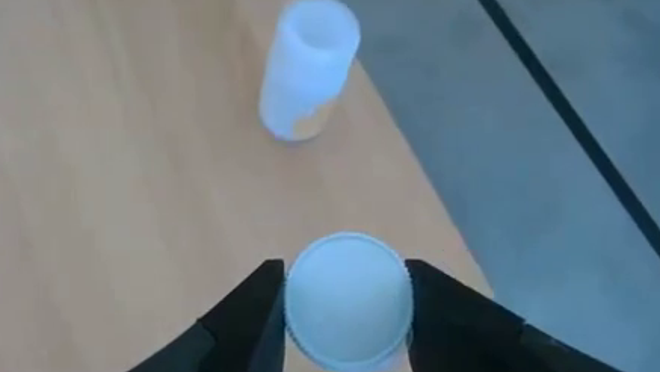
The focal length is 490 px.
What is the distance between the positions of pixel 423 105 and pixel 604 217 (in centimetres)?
65.0

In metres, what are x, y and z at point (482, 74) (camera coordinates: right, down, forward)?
(0.498, -0.364, 1.650)

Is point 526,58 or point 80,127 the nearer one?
point 80,127

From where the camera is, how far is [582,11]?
1.96 m

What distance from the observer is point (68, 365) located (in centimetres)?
17.0

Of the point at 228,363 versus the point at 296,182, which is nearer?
the point at 228,363

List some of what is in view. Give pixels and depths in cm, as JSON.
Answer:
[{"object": "white-capped medicine bottle", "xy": [345, 303], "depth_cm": 9.4}]

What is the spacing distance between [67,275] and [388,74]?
4.716ft

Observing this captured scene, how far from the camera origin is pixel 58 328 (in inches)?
6.84

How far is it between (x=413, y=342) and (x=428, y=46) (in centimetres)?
164.1

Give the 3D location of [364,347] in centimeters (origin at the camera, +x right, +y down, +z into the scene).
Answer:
(0.6, 3.1, 9.2)

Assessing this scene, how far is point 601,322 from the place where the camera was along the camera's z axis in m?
1.37

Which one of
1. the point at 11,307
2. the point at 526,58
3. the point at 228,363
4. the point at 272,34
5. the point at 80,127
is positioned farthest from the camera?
the point at 526,58

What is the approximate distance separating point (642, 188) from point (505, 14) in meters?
0.76

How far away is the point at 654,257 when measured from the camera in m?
1.52

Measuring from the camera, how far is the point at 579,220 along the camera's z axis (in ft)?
4.92

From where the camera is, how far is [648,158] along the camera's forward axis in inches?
67.45

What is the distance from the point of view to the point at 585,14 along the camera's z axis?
1.96 m
